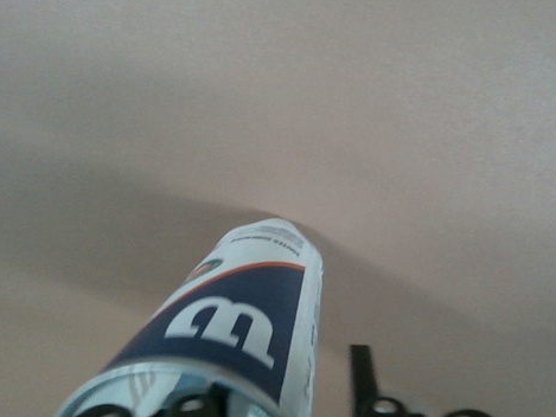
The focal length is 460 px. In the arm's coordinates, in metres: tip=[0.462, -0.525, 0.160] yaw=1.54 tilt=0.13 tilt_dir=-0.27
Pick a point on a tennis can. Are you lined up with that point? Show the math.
Tennis can: pixel (243, 318)
Spot straight below the gripper: (299, 388)
Error right in the picture ≈ -0.018 m
Error up in the picture ≈ 0.028 m
Picture right, in the arm's axes = (cos(yaw), sin(yaw)) = (cos(1.54), sin(1.54)) = (0.031, 1.000)
Picture up, in the arm's axes = (-sin(yaw), cos(yaw)) = (-1.000, 0.031)
Move = error right · picture right + error up · picture up = -0.018 · (0.031, 1.000) + 0.028 · (-1.000, 0.031) = (-0.029, -0.017) m
Target = tip + move = (0.462, -0.525) + (-0.029, -0.017) = (0.433, -0.542) m
Distance to move = √((-0.029)² + (-0.017)²) = 0.034 m
Lined up (within 0.02 m)? 0.034 ≥ 0.02, so no
